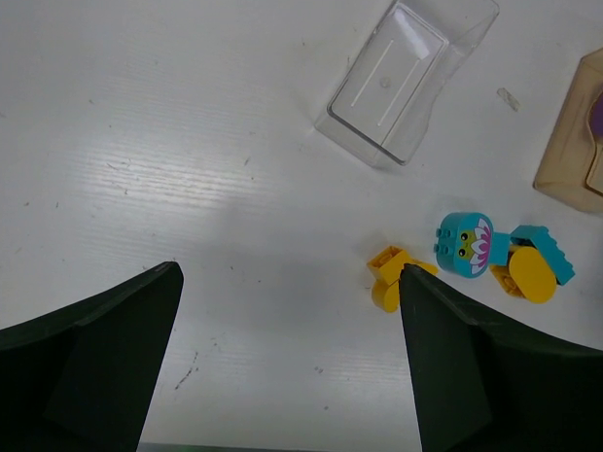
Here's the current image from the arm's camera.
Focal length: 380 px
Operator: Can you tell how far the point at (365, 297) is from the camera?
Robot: 37.8 cm
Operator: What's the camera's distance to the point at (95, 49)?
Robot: 32.2 cm
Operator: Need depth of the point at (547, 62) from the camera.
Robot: 40.3 cm
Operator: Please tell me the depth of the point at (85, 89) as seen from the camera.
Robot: 32.2 cm
